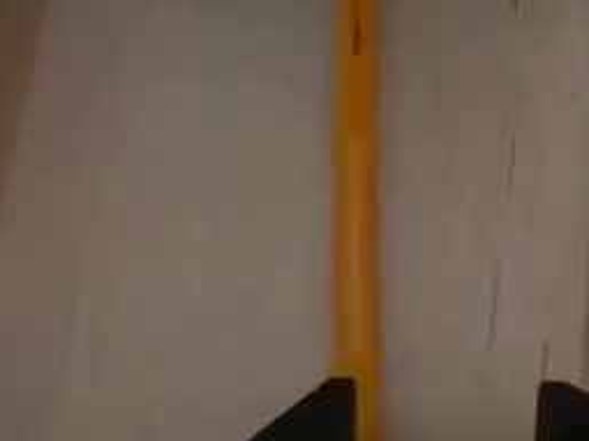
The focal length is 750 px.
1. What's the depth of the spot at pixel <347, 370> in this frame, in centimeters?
Around 12.6 cm.
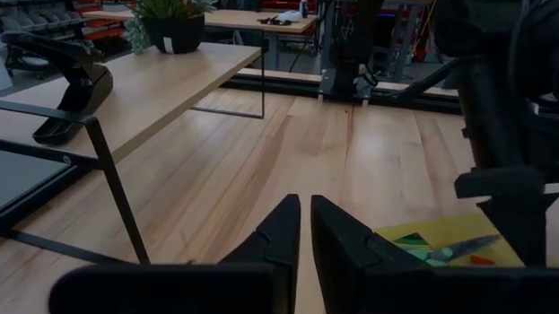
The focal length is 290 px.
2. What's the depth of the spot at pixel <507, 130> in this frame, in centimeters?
Around 26.3 cm.
